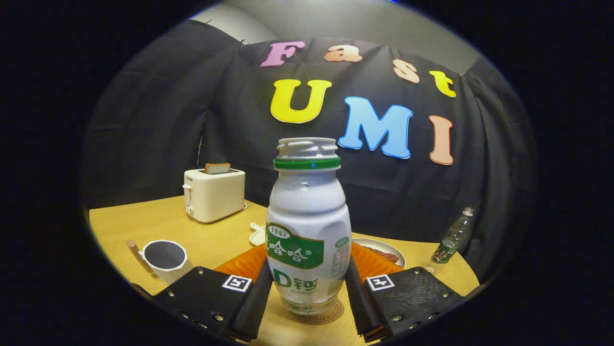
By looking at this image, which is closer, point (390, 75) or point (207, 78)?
point (390, 75)

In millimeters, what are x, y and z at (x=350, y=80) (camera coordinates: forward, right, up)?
(686, 216, 628)

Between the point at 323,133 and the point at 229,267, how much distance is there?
736 millimetres

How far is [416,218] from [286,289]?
2.566 ft

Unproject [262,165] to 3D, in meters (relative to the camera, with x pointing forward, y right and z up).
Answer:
(0.807, -0.262, 0.086)

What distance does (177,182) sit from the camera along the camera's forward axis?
81.4 cm

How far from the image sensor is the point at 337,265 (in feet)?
0.273

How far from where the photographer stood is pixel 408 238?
0.649 m

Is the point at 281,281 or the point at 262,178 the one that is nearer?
the point at 281,281

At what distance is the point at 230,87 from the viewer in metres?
0.864

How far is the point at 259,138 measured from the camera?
0.811 meters

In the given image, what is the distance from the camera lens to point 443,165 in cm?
59.2

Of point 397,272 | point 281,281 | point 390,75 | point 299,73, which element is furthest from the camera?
point 299,73

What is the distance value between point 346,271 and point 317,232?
0.056 metres

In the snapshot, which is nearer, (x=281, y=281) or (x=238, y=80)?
(x=281, y=281)

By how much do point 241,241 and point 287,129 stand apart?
638mm

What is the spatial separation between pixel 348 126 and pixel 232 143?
2.224 feet

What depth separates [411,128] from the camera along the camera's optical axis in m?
0.628

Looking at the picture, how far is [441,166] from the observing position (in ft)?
1.957

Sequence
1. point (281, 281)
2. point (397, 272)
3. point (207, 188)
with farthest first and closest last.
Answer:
point (207, 188) > point (281, 281) > point (397, 272)

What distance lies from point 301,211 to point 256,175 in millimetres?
796

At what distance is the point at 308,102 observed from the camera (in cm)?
74.5

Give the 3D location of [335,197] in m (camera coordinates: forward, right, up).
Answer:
(0.082, 0.013, -0.011)
